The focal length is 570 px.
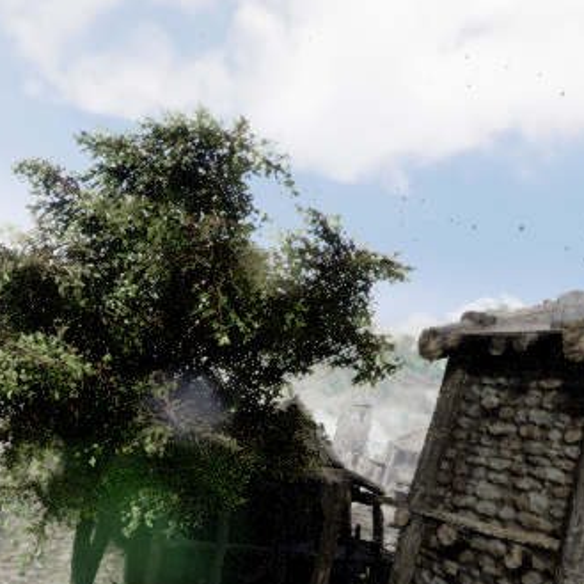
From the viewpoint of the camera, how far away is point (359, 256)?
39.2 feet

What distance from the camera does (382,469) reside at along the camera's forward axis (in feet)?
218

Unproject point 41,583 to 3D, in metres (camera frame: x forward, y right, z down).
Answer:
(17.54, -8.34, 9.71)

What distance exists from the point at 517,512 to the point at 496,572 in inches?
33.9

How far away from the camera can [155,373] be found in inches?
402

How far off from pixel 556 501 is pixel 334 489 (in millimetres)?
6258

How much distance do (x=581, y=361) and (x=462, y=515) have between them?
9.64 feet

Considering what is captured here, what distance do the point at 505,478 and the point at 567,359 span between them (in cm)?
190

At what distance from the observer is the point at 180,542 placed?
1784 cm

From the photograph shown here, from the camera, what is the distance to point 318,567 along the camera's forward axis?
12580 millimetres

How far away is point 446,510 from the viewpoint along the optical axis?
8847mm

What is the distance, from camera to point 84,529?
43.9 ft

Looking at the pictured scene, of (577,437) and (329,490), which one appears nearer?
(577,437)

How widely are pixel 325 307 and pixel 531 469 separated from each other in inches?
218

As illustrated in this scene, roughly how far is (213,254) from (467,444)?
520 cm

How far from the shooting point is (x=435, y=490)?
9166 millimetres

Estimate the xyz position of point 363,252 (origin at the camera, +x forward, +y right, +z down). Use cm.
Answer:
(1251, 146, -78)

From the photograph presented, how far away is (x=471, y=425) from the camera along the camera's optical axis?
9211 mm

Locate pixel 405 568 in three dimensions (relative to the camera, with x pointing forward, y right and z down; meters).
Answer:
(8.86, 1.74, 4.38)
